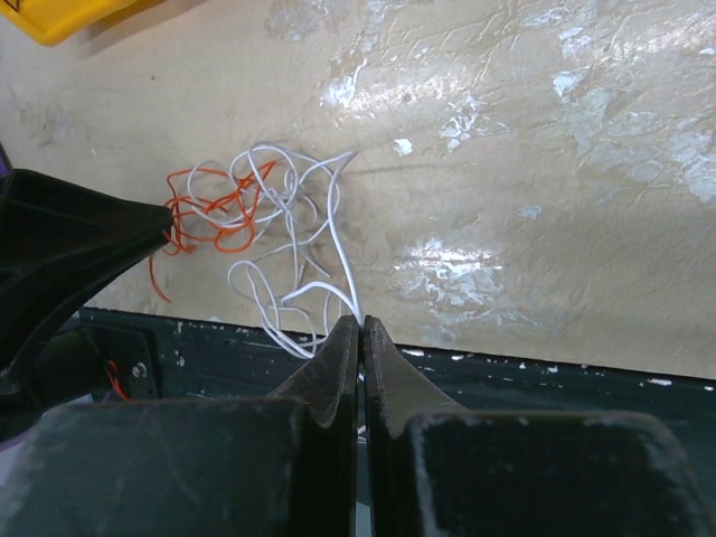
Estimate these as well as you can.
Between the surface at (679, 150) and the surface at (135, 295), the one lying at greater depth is the surface at (135, 295).
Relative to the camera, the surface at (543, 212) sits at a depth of 195mm.
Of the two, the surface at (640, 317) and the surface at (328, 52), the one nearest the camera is the surface at (640, 317).
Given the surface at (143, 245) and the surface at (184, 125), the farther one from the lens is the surface at (184, 125).
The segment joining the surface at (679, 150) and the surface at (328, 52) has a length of 170mm.
